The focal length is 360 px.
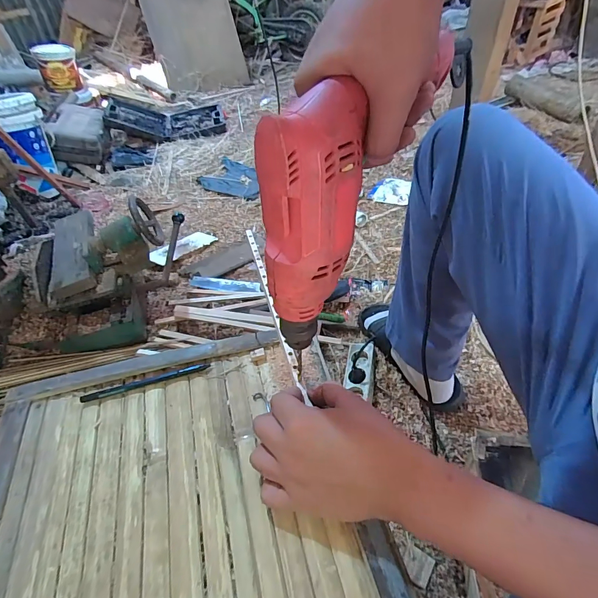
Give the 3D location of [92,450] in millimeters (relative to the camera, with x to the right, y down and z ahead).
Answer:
(-198, 146, 349)

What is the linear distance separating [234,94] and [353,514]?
94.06 inches

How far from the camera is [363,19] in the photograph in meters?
0.198

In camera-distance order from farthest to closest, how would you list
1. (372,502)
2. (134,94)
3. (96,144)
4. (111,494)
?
(134,94) > (96,144) > (111,494) > (372,502)

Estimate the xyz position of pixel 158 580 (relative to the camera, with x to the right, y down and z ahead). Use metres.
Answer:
(-0.106, 0.213, 0.275)

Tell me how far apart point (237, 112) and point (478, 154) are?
1919 mm

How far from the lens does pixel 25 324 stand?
30.74 inches

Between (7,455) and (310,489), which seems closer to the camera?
(310,489)

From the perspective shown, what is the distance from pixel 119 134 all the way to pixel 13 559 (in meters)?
1.983

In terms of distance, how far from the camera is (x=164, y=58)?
209.8cm

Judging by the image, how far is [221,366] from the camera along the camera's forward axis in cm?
41.4

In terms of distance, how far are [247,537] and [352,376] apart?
51.1 centimetres

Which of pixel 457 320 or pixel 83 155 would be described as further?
pixel 83 155

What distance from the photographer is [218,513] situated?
12.05 inches

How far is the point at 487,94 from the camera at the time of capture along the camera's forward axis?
117.8cm

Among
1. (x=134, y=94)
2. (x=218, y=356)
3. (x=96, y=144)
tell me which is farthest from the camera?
(x=134, y=94)

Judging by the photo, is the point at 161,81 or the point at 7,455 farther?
the point at 161,81

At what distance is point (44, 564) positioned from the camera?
0.945 feet

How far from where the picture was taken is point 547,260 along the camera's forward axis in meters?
0.416

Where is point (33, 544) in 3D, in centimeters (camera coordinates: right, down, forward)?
(-21.8, 20.1, 29.9)

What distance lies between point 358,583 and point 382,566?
2.1 cm

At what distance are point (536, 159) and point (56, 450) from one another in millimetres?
604

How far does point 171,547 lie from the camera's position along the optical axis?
29.0 cm
